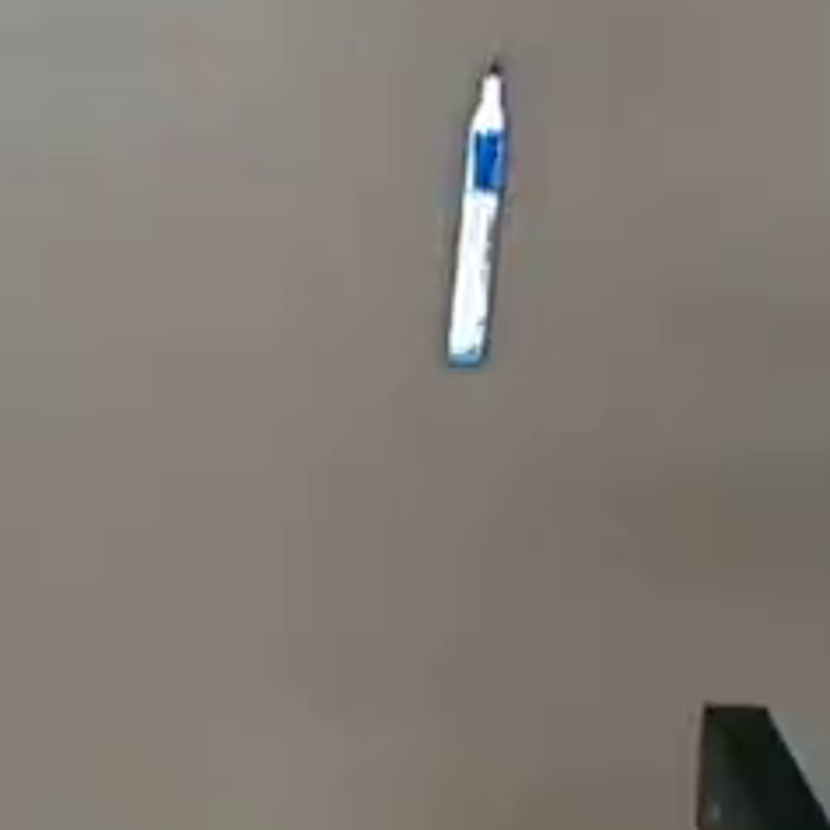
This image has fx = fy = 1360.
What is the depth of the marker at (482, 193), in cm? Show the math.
True span ≈ 13.8 cm
Edges: (465, 367), (495, 63)
Span in pixels = √((495 - 465)² + (367 - 63)²) = 305 px
Distance from the camera = focal length × true span / span in pixels = 1360 × 13.8 / 305 = 61.5 cm
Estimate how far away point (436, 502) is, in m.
0.636
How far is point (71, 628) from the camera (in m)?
0.653
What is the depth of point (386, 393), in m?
0.633
